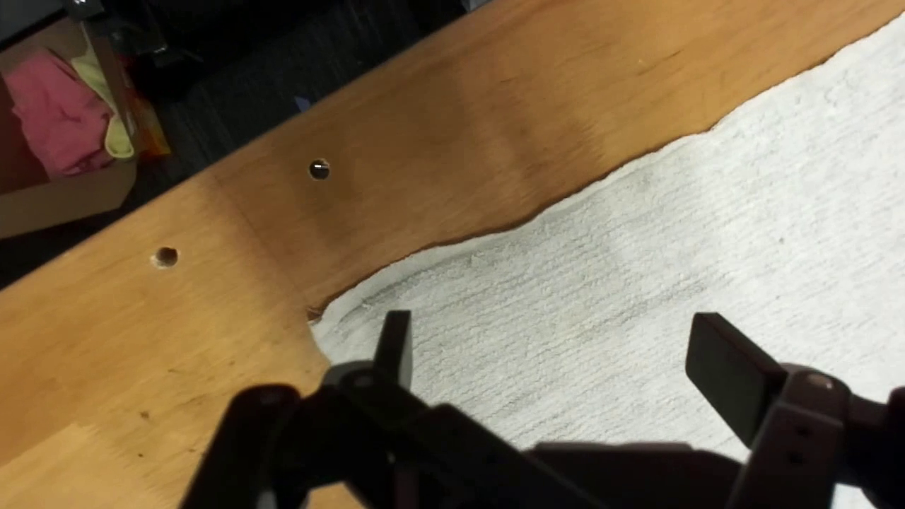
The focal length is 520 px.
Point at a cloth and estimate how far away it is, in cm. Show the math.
Location: (61, 110)
Edges: (25, 139), (93, 93)
Size in pixels = √((93 − 25)² + (139 − 93)²) = 82 px
Physical size ≈ 15.0 cm
Distance from the camera = focal length × physical size / size in pixels = 520 × 15.0 / 82 = 95.1 cm
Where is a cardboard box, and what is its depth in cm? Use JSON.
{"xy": [42, 202], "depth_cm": 80.2}
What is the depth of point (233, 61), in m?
1.039
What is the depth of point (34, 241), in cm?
91.7
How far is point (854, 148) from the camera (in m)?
0.297
